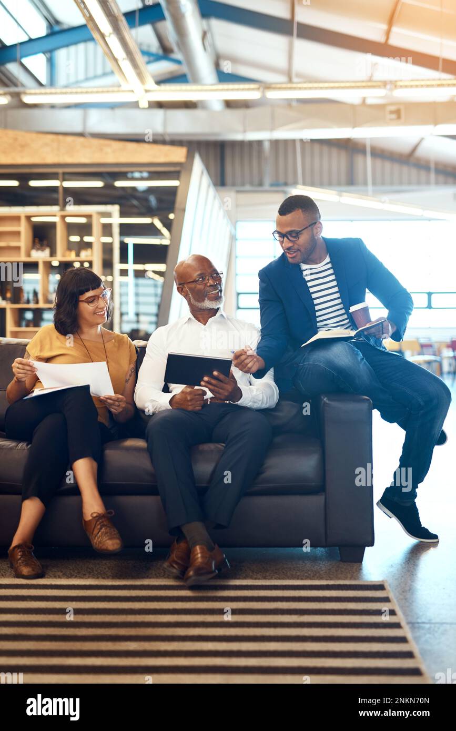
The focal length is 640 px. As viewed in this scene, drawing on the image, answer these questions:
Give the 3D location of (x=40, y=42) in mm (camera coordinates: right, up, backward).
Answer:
(-2526, 4348, -8578)

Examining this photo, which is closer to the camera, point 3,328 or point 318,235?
point 318,235

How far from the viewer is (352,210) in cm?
1384

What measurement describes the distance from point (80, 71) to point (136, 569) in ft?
31.9

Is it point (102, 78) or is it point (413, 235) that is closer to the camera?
point (102, 78)

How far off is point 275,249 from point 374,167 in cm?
270

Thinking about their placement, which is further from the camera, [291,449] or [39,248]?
[39,248]

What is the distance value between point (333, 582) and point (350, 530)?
0.24 metres

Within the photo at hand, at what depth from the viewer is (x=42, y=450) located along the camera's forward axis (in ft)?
7.39

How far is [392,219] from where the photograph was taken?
13.9m

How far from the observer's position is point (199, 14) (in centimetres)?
725

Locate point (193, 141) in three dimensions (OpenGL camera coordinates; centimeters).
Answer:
(-74, 482, -1373)

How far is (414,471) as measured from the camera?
2.62m

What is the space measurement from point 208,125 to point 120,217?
7.49 feet

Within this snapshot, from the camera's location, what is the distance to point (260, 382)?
103 inches

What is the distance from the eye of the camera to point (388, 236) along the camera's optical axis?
14.0 metres

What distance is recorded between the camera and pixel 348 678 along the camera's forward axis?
151 centimetres

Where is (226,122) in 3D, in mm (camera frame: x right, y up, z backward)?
(-15, 3444, -9047)

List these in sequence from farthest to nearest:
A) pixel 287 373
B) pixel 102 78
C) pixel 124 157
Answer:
pixel 102 78
pixel 124 157
pixel 287 373

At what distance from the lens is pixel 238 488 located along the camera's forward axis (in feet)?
7.14

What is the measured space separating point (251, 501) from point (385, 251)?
41.2 ft

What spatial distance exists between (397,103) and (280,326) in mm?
6798
